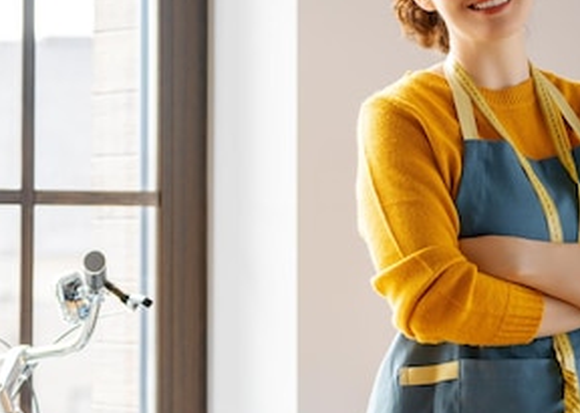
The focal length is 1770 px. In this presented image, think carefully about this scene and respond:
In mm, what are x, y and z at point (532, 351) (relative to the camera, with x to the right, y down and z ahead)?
(325, 194, 2365)

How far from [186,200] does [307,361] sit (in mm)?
465

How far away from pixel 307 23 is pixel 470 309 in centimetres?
113

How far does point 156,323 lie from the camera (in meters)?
3.53

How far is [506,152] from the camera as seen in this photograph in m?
2.44

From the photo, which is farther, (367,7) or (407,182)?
(367,7)

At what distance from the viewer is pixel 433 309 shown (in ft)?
7.56

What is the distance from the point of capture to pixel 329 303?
3.29 meters

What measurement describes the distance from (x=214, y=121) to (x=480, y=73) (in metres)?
1.08

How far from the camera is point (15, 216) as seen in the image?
135 inches

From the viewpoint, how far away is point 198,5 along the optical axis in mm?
3556

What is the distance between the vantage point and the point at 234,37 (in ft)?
11.4

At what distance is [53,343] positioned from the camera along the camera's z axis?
10.7 feet

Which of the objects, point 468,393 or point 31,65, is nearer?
point 468,393

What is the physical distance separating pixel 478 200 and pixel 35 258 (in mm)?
1259

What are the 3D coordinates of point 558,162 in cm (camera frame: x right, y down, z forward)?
(38, -6, 248)

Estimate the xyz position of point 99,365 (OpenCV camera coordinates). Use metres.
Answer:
(-0.37, 0.31, 3.51)

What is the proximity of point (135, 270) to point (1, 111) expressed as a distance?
407 millimetres

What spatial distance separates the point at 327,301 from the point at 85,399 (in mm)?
556

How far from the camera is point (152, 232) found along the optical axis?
354 centimetres

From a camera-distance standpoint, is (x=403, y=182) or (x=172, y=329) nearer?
(x=403, y=182)
